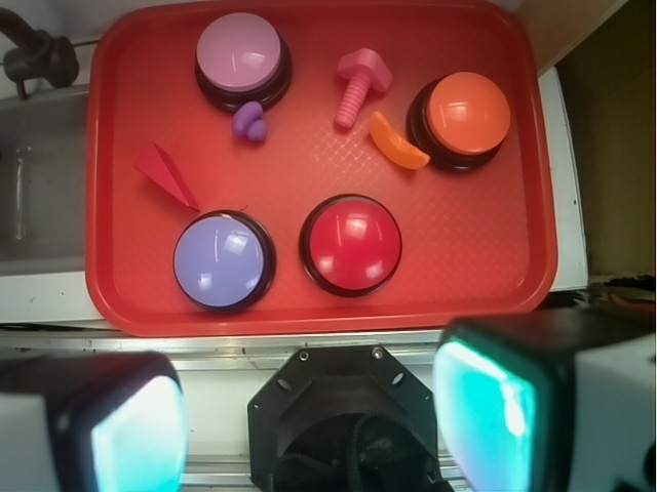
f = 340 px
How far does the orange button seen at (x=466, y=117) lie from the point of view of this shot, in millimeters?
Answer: 277 millimeters.
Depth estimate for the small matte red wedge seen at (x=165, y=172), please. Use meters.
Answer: 0.271 meters.
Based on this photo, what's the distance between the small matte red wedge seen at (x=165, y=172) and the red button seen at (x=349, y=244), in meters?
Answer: 0.159 meters.
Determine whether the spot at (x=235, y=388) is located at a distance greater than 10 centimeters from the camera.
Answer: Yes.
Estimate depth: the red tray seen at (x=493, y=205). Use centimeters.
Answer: 30.3 centimeters.
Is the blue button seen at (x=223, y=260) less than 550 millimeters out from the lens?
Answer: Yes.
